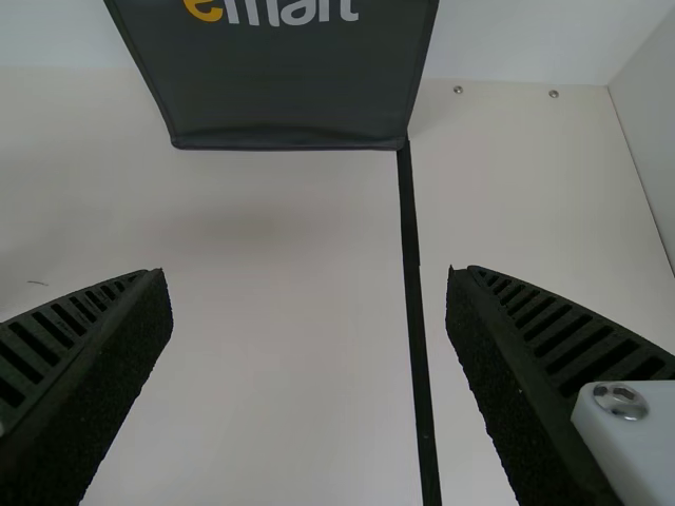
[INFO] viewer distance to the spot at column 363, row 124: 19.6 in.
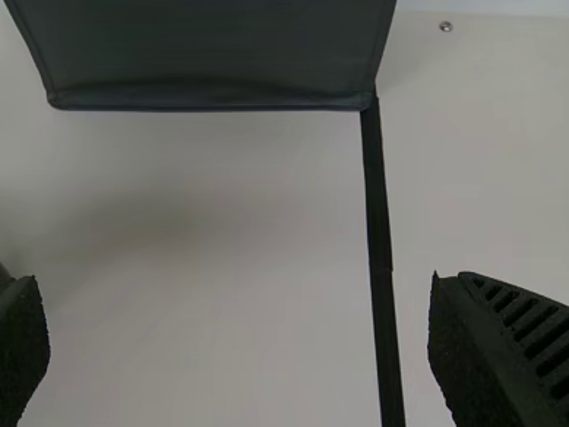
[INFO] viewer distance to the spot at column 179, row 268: 18.1 in.
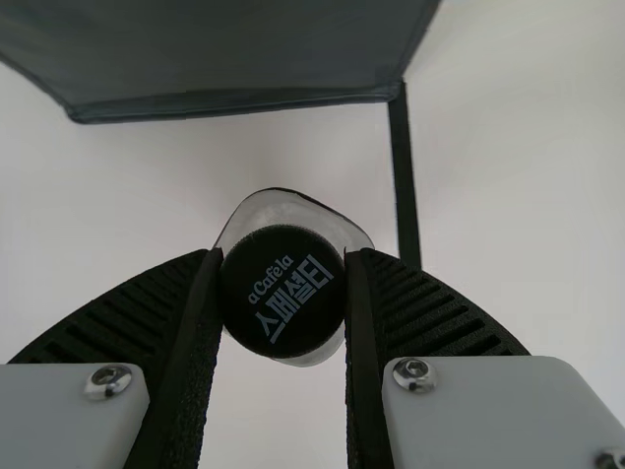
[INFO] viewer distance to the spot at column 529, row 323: 13.0 in.
